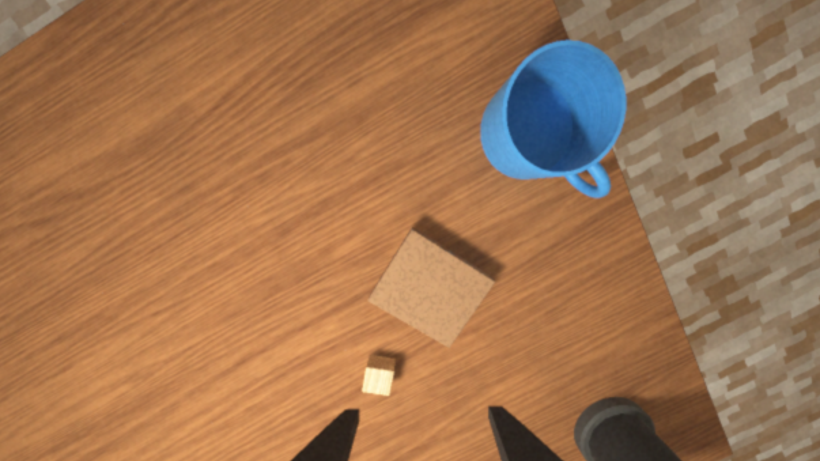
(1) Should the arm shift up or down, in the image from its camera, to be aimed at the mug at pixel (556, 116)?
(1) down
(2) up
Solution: (2) up
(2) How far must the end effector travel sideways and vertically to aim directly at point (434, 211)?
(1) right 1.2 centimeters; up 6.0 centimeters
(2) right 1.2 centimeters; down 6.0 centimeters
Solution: (1) right 1.2 centimeters; up 6.0 centimeters
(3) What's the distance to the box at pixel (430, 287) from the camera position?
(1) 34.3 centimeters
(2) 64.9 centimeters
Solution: (1) 34.3 centimeters
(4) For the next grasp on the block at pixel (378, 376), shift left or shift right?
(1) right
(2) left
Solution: (2) left
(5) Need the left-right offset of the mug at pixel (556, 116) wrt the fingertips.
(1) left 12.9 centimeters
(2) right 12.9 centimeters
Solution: (2) right 12.9 centimeters
